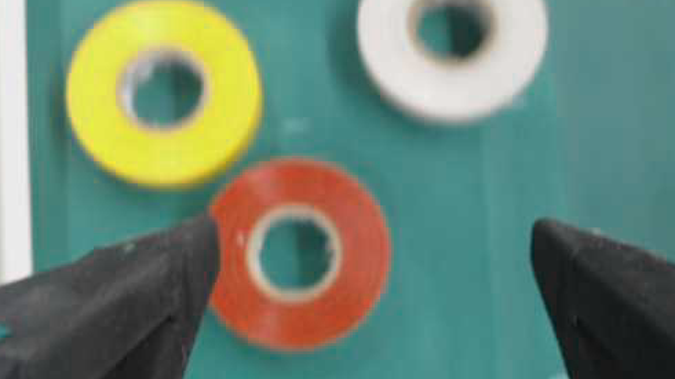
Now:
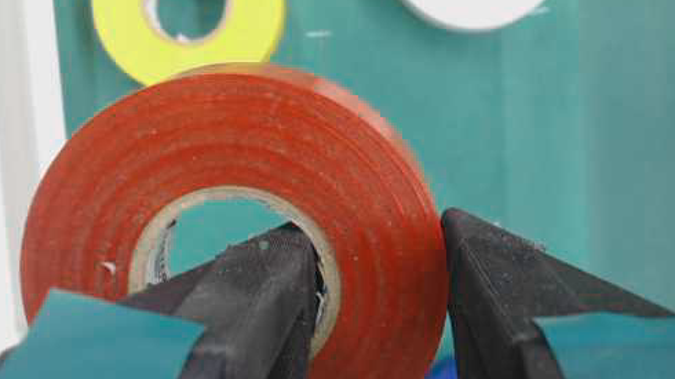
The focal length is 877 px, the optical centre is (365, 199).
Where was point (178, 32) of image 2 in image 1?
[153, 120]
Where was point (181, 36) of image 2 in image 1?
[155, 125]
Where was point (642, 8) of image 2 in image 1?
[619, 101]
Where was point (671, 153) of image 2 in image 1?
[657, 244]
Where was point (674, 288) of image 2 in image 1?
out of view
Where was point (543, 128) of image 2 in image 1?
[525, 219]
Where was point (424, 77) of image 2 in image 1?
[403, 168]
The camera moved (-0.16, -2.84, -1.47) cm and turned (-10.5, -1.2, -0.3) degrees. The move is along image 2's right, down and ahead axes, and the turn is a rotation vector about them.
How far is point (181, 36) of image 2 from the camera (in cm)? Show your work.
In image 1: (155, 125)
Lens distortion: small
Corrected for the turn = (155, 125) rotated by (10.5, 1.2, 0.3) degrees = (169, -42)
Parallax in y = -42 - 36 = -78 px
Pixels from centre = -42 - 199 = -241 px
Depth = (focal length * move down - pixels from centre * move ahead) / parallax = (877 * (-2.84) - (-241) * (-1.47)) / (-78) = (-2490.68 - 354.27) / (-78) = -2844.95 / (-78) = 36.5 cm
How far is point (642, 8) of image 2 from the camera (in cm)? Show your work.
In image 1: (619, 101)
Lens distortion: small
Corrected for the turn = (619, 101) rotated by (10.5, 1.2, 0.3) degrees = (650, -67)
Parallax in y = -67 - 8 = -75 px
Pixels from centre = -67 - 199 = -266 px
Depth = (focal length * move down - pixels from centre * move ahead) / parallax = (877 * (-2.84) - (-266) * (-1.47)) / (-75) = (-2490.68 - 391.02) / (-75) = -2881.7 / (-75) = 38.4 cm
